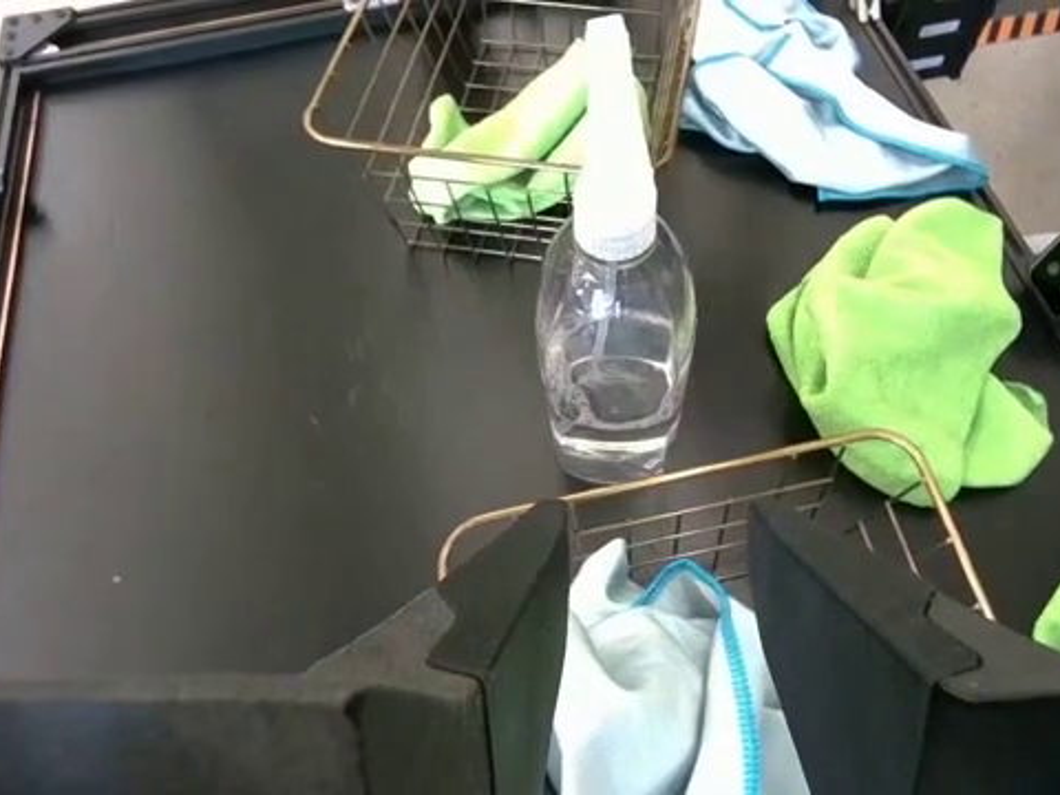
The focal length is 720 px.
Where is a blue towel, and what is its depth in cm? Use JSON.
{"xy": [778, 100], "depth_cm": 55.4}
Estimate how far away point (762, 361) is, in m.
0.485
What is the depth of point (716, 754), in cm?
28.4
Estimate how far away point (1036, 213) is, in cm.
160.4
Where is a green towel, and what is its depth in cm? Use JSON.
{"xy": [895, 323], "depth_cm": 40.9}
